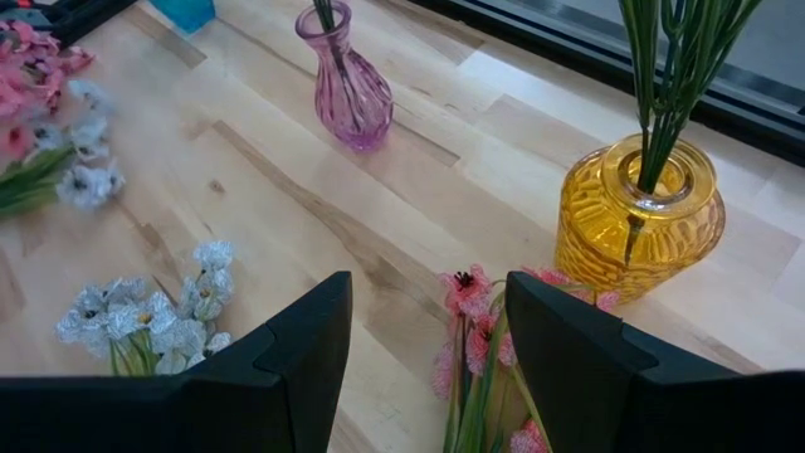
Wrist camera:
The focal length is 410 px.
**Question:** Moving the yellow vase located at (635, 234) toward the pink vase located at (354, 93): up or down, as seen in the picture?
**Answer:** up

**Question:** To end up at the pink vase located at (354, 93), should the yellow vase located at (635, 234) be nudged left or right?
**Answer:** left

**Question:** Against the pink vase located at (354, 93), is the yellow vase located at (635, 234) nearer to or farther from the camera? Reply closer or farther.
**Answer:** closer

